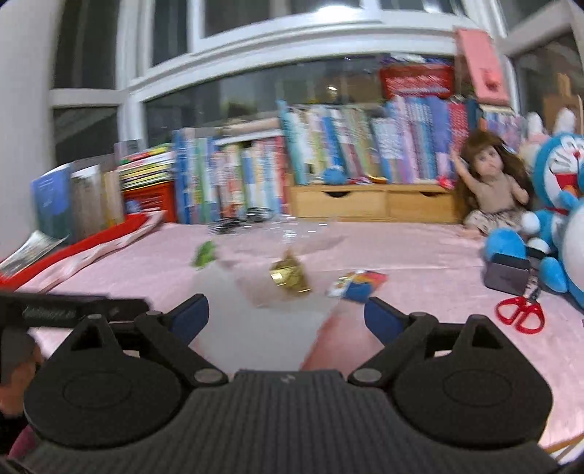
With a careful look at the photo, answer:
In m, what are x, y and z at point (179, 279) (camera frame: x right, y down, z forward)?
(-0.184, 0.079, 0.427)

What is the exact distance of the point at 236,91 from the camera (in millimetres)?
950

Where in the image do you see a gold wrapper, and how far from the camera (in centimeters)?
(291, 278), 37.1 centimeters

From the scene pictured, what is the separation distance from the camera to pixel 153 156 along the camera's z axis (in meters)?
0.78

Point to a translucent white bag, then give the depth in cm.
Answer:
(254, 325), 30.2 cm

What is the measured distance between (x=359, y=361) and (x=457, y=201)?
1.773 ft

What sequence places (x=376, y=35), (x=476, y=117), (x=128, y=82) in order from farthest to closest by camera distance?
(x=128, y=82) → (x=376, y=35) → (x=476, y=117)

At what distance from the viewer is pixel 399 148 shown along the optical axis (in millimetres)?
619

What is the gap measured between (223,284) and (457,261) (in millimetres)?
381

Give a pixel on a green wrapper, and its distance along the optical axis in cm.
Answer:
(204, 251), 38.8 cm

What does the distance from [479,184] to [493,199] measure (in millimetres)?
47

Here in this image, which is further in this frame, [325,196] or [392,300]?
[325,196]

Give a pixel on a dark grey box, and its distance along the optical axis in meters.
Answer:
(507, 276), 0.278 meters

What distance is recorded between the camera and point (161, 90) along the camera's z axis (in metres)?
0.93

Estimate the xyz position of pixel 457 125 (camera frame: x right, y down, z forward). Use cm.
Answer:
(43.6, -27.7, 56.4)

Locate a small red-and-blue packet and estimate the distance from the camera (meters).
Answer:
[359, 284], 0.333 meters

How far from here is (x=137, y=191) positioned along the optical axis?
2.629ft

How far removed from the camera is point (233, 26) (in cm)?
75.2

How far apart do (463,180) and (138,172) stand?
36.92 inches

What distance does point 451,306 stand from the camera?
0.930ft

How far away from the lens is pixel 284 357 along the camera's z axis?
248 millimetres

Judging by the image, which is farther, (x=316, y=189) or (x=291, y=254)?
(x=316, y=189)
